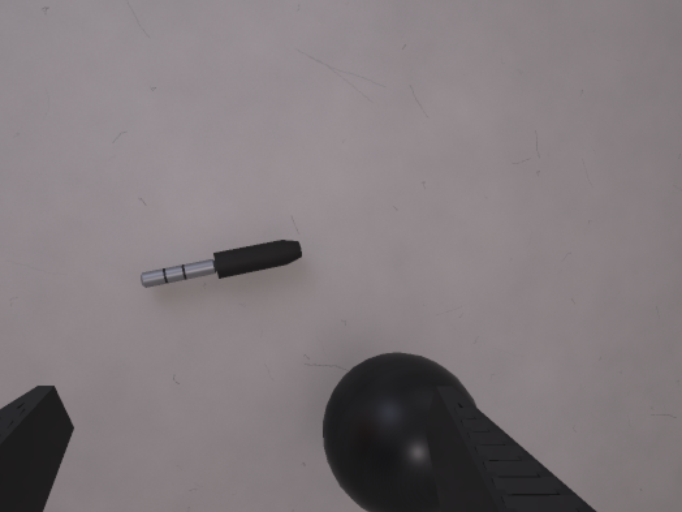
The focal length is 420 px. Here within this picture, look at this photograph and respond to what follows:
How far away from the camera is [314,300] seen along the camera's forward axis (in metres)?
0.19

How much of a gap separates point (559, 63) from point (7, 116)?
24.9 centimetres

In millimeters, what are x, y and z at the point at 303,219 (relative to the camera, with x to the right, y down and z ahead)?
(-17, -16, 188)

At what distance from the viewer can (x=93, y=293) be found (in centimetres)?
16.4

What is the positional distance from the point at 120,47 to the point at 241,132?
0.05m

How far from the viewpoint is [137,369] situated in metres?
0.17

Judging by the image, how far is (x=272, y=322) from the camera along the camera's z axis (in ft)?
0.62

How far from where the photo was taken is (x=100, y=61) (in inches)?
6.20

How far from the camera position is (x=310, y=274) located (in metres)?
0.19

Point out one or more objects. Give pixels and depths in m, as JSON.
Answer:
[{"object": "ball", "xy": [387, 435], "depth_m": 0.146}, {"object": "plug", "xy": [229, 263], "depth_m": 0.169}]

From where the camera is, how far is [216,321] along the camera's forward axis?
18.1 centimetres

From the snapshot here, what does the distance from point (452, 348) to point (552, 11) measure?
175 millimetres

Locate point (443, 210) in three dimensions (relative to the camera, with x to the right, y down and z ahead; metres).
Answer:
(0.050, -0.022, 0.209)

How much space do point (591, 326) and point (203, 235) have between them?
8.67 inches

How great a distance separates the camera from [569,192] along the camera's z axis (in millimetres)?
232
